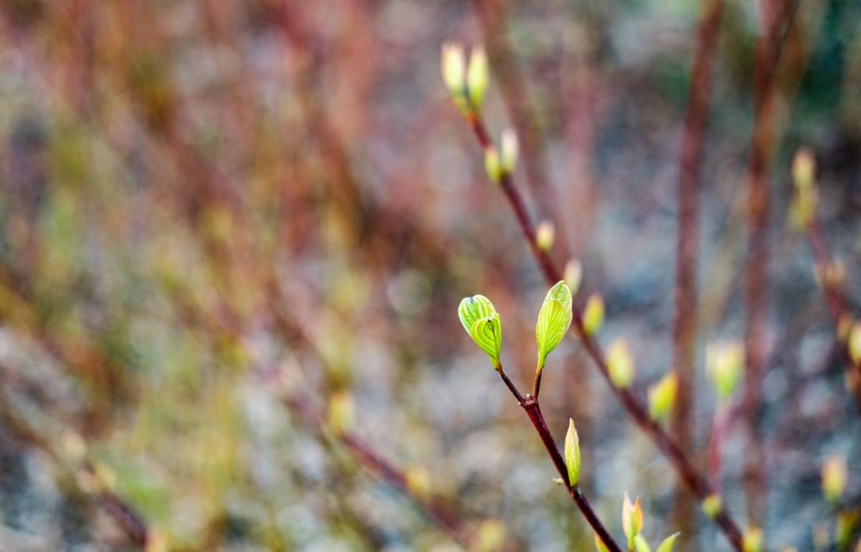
Operator: gripper aperture needed for the leaf pair at branch tip located at <552, 320>?
Robot: 0.8 cm.
Operator: How far is the leaf pair at branch tip located at <552, 320> from where the picture was taken?
Robot: 25.0 cm.
Operator: Before I go further, how long is the leaf pair at branch tip located at <552, 320>?
Robot: 2.1 cm.
